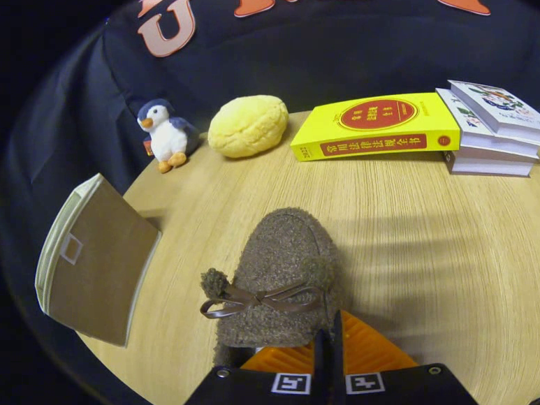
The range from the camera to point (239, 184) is 408 mm.
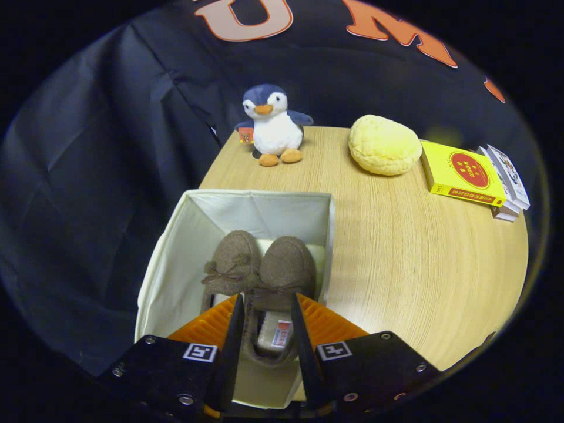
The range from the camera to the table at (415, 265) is 283 mm.
